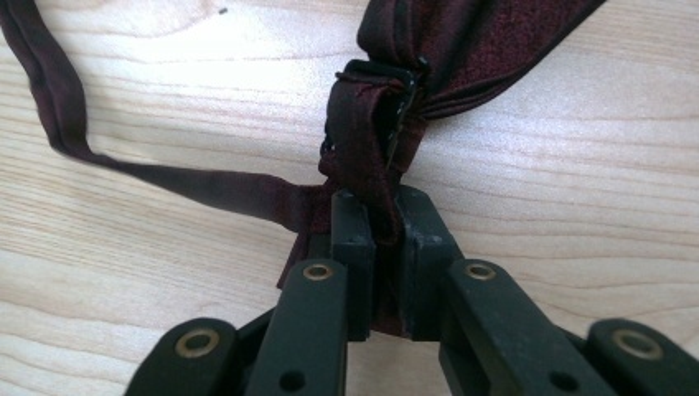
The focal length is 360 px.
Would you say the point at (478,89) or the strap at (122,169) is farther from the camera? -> The strap at (122,169).
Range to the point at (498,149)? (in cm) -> Approximately 10.7 cm.
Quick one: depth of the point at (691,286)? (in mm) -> Approximately 105 mm.
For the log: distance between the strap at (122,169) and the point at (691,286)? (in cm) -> Approximately 18.0 cm.
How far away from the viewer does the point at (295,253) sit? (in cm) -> Approximately 10.7 cm.
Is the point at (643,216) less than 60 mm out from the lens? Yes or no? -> No.
